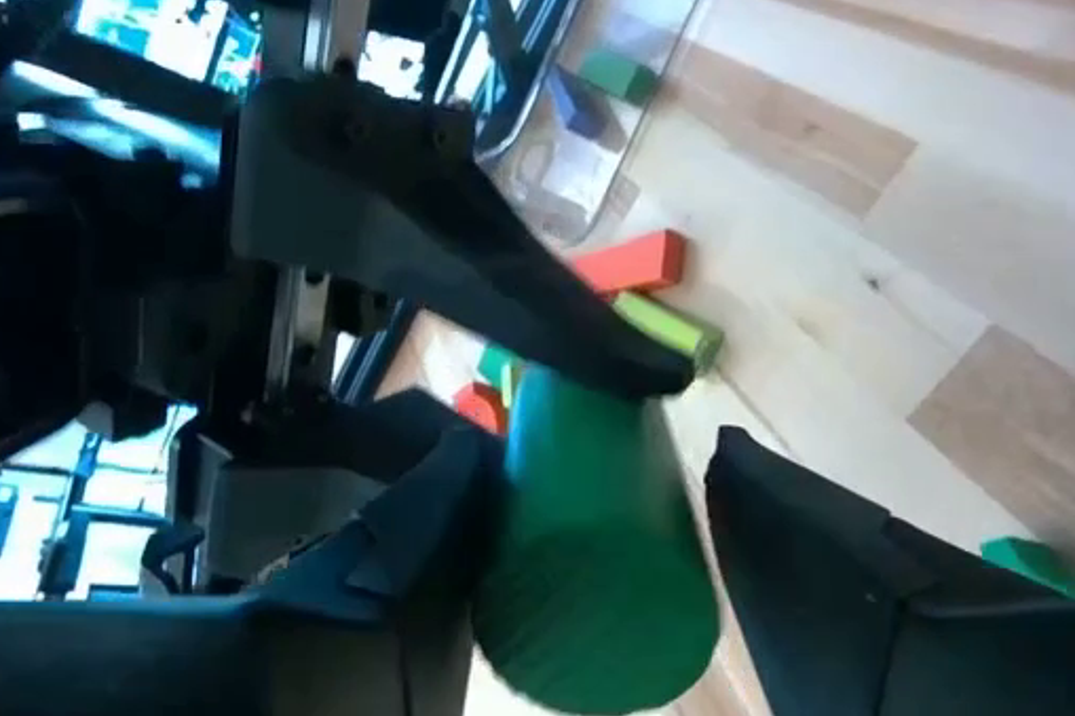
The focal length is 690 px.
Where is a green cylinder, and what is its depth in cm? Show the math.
Pixel: (594, 596)
Opposite edges: (503, 530), (708, 571)
Span in the image = √((708 − 503)² + (571 − 530)²) = 209 px
Real span ≈ 2.4 cm
Distance = focal length × real span ÷ span in the image = 690 × 2.4 ÷ 209 = 7.9 cm
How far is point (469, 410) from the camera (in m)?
0.50
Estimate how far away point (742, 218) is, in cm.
35.4
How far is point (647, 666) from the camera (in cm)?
8.0
